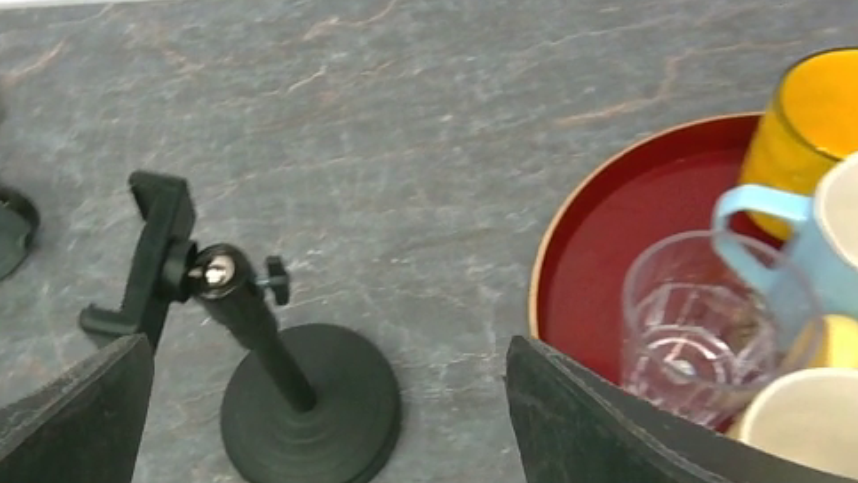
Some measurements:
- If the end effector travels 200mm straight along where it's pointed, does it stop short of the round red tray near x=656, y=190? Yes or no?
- yes
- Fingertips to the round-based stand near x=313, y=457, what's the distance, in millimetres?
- 264mm
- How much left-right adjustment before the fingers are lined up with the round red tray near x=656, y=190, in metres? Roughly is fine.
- right by 0.22m
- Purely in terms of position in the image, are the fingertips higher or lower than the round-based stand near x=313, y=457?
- higher
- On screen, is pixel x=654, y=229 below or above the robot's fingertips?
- above
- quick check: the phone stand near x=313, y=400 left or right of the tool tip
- left
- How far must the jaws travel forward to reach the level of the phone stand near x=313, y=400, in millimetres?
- 120mm
